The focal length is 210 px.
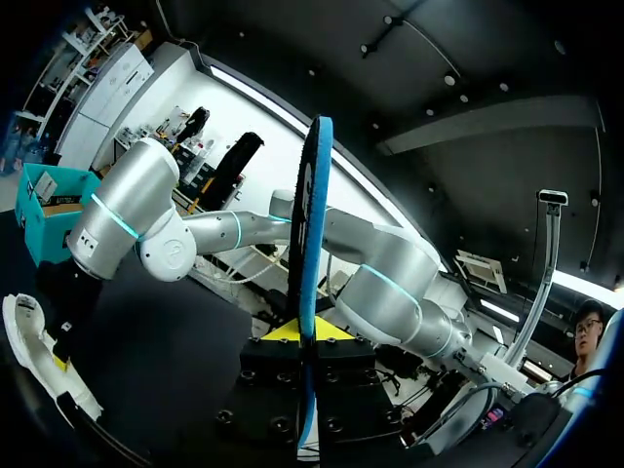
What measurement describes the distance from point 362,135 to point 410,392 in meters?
4.734

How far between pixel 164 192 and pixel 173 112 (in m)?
3.731

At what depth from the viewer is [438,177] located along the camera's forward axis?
2.875 m

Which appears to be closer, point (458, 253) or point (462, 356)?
point (462, 356)

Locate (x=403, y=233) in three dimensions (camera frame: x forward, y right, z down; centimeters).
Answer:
(31.5, 15.3, -0.9)

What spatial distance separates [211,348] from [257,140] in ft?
7.078

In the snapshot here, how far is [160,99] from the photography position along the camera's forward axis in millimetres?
2186

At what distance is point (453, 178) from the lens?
2.584m

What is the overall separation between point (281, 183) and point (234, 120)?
1.362m

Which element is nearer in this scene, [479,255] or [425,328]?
[425,328]

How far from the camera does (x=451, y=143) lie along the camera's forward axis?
2.051 m

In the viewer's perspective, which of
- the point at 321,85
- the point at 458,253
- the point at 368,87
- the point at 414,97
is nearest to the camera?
the point at 414,97

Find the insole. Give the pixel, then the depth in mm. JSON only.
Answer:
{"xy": [312, 225], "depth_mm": 86}

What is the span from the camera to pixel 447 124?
1.496 m

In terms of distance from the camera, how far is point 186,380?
0.344 m

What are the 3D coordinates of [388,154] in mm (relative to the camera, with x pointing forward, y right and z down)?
(2871, 1230, -1327)

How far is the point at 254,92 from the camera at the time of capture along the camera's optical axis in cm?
241.0

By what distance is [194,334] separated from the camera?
1.721 ft
